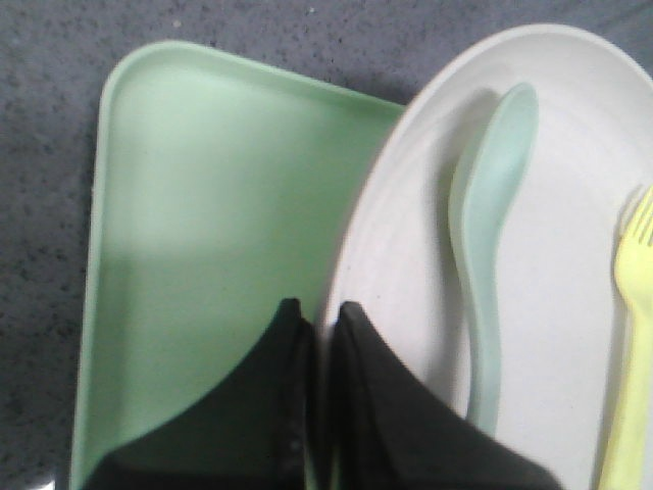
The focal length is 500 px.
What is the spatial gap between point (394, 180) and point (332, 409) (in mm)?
76

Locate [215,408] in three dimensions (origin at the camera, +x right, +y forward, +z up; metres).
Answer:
(-0.016, 0.074, -0.027)

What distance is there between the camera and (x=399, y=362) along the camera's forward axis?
0.304 feet

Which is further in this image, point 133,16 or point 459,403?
point 133,16

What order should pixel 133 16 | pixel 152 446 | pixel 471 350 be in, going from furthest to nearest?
pixel 133 16 > pixel 471 350 > pixel 152 446

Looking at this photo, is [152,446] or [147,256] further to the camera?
[147,256]

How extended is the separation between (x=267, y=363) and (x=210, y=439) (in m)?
0.03

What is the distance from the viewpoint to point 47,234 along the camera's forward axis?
0.17 meters

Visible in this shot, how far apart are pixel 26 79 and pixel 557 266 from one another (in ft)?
0.69

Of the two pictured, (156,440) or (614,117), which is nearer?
(156,440)

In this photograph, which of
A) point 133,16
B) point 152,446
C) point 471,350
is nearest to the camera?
point 152,446

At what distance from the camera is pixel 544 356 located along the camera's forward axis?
0.654ft

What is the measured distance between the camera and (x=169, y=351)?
0.18 metres

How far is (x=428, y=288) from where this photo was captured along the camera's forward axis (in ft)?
0.55

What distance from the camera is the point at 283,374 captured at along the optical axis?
0.280 feet

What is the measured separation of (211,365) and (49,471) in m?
0.06

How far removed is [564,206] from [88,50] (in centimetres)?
19.5

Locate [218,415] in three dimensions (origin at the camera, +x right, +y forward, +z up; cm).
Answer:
(-1.5, 7.2, -2.8)

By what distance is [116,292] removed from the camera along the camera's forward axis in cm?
17.2

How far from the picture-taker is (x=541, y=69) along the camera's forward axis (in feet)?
0.60

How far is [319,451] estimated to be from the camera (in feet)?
0.36

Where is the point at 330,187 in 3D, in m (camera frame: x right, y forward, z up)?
(0.001, 0.236, 0.017)

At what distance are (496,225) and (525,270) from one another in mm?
28
